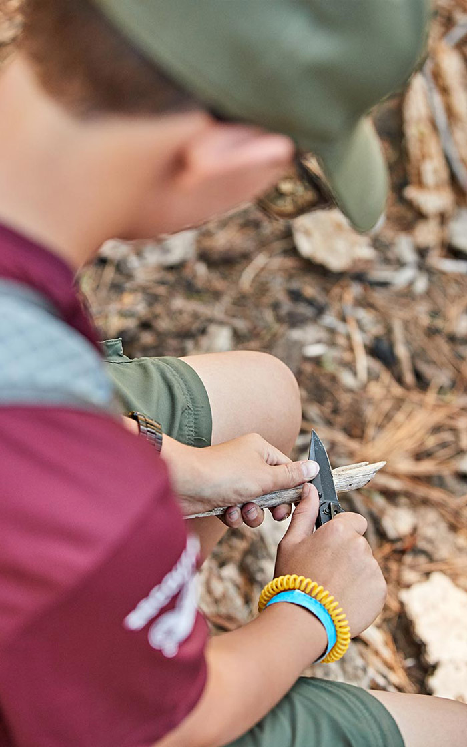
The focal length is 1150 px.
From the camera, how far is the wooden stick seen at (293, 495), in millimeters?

I'd say 975 millimeters.

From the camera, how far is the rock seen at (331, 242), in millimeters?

I'd say 1629 millimeters.

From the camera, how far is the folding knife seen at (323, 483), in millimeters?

I'd say 978 millimeters.

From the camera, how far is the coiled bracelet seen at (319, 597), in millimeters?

I'd say 878 millimeters.

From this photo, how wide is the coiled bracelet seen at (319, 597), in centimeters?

I'd estimate 7.4 centimeters.

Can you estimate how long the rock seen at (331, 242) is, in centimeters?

Approximately 12.5 centimeters.

